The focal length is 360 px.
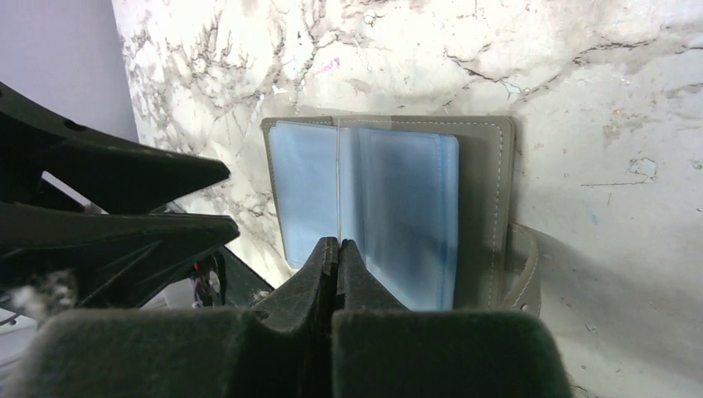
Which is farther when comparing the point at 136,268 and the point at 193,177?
the point at 193,177

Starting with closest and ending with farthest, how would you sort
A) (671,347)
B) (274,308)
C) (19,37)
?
(274,308), (671,347), (19,37)

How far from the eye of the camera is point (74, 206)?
21.2cm

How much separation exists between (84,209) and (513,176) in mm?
238

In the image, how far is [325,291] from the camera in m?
0.09

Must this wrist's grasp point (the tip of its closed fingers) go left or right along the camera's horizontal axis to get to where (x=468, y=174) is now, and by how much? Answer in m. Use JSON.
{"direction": "right", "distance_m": 0.052}

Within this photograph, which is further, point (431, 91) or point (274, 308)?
point (431, 91)

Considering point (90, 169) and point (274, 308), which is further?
point (90, 169)

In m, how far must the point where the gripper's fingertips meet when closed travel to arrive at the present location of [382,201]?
0.04

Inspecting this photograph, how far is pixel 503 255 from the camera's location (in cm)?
14.2

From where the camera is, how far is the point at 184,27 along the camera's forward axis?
1.153ft

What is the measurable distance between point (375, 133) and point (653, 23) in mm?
103

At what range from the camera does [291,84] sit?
0.23m

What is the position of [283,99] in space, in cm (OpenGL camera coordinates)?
(-4.8, 7.0, -24.6)

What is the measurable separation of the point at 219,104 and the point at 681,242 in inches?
12.99

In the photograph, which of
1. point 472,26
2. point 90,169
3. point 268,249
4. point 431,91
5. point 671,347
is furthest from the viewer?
point 268,249

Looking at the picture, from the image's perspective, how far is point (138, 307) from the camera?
0.19 metres

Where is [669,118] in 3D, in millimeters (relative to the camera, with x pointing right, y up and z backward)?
(88, 23, -99)

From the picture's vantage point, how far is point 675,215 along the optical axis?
103 millimetres

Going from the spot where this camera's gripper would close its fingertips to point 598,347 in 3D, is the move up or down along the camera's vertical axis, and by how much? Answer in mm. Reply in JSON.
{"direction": "down", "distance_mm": 34}

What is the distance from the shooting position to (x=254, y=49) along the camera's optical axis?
0.26 m

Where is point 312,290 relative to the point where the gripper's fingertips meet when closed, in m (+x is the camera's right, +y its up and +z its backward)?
(-0.005, -0.003, 0.060)

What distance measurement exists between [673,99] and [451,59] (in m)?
0.07

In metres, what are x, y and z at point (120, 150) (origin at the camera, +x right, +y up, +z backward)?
(-0.125, 0.027, -0.191)

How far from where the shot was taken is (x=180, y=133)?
438 mm

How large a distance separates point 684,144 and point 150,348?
13.2 centimetres

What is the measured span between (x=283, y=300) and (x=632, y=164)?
10.9 cm
